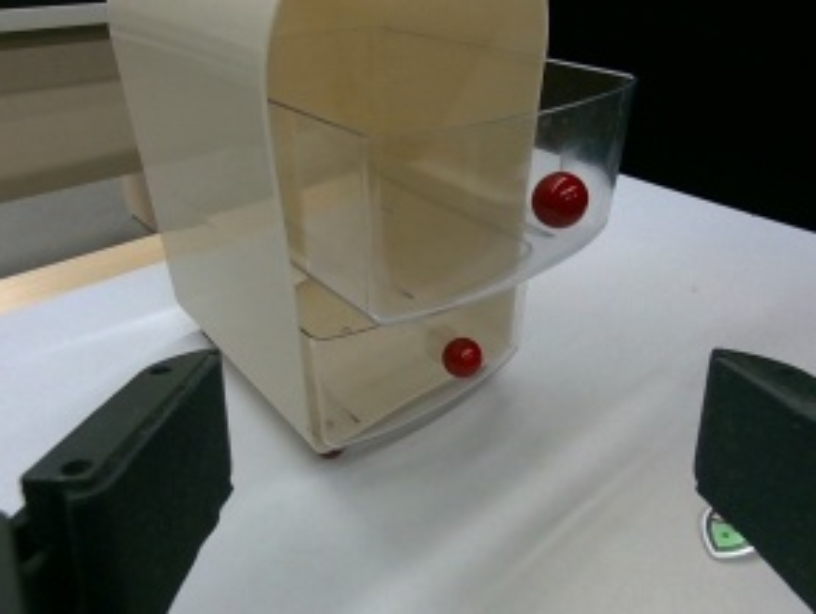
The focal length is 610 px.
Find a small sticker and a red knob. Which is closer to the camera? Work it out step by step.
Small sticker: pixel (718, 542), depth ≈ 24.6 cm
Red knob: pixel (561, 190), depth ≈ 18.7 cm
Depths: 18.7 < 24.6
Closer: red knob
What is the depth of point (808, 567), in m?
0.075
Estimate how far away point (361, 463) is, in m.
0.287
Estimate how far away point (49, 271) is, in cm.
48.1
